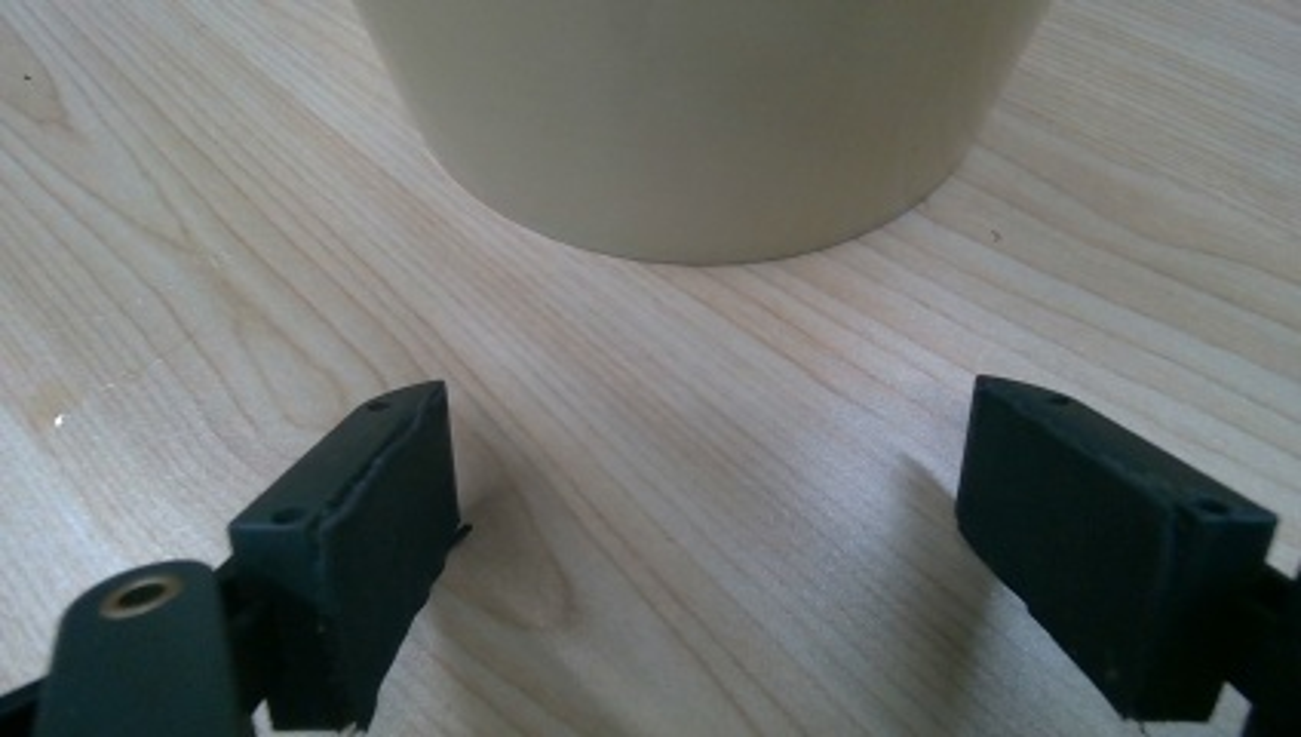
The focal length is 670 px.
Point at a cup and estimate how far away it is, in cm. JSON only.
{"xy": [685, 130], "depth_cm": 9.9}
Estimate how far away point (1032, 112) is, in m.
0.15
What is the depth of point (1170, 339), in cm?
11.8
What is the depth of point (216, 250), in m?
0.13
